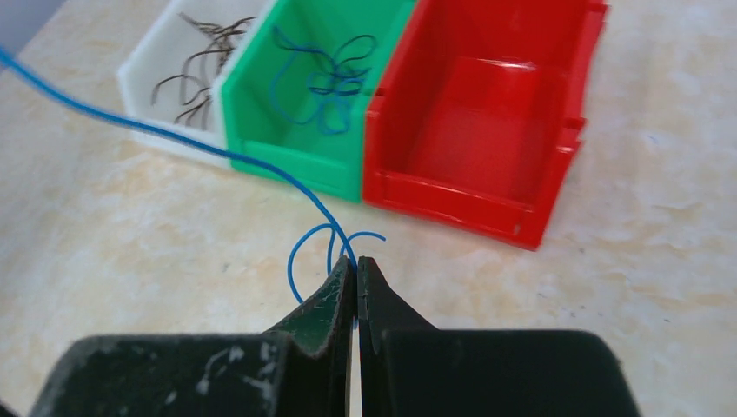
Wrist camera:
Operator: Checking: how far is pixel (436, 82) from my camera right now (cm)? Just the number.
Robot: 32.0
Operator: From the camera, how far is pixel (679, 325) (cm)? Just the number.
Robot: 21.6
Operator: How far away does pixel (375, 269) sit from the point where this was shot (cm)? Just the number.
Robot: 12.6
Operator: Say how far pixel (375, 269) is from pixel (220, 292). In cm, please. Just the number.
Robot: 21.6
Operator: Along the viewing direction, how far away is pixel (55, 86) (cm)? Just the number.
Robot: 48.7
